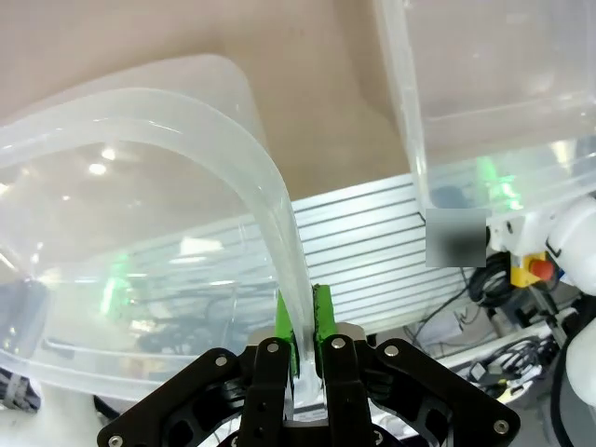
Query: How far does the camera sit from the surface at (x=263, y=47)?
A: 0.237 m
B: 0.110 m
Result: A
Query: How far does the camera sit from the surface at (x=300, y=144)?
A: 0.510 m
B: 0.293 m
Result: B
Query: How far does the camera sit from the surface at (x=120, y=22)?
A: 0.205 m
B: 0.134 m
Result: A
